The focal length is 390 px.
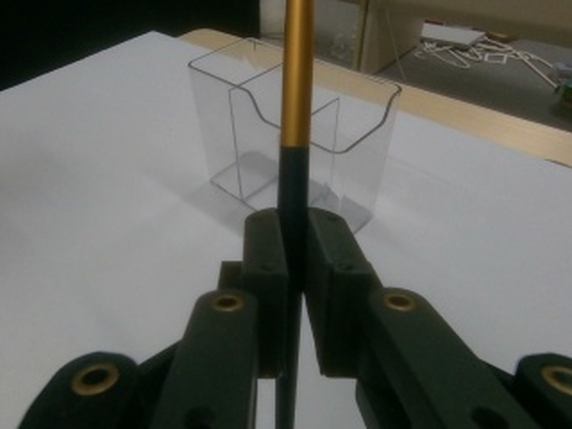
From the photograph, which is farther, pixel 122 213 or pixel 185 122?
pixel 185 122

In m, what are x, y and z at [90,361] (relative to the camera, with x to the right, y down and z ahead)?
(-0.030, 0.023, 0.058)

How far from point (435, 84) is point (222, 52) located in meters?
1.84

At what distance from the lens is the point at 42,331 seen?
0.755 ft

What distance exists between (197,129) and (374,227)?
20.6 centimetres

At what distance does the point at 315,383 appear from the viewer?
218 millimetres

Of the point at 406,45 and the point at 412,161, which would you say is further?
the point at 406,45

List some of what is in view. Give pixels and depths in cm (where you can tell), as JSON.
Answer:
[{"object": "pencil", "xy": [295, 81], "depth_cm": 9.5}, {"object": "organizer", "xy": [358, 134]}]

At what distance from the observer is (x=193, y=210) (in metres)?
0.31

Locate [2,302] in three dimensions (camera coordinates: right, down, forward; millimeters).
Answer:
(-188, 59, 243)

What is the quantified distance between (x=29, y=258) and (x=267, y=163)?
0.613ft

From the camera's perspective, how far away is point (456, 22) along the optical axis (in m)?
1.54

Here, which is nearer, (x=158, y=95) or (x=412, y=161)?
(x=412, y=161)

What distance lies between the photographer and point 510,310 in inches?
9.84

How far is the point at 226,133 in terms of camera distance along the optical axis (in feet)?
0.89

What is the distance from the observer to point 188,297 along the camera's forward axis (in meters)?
0.25

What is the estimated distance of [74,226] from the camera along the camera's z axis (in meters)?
0.29

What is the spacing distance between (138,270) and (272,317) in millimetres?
214
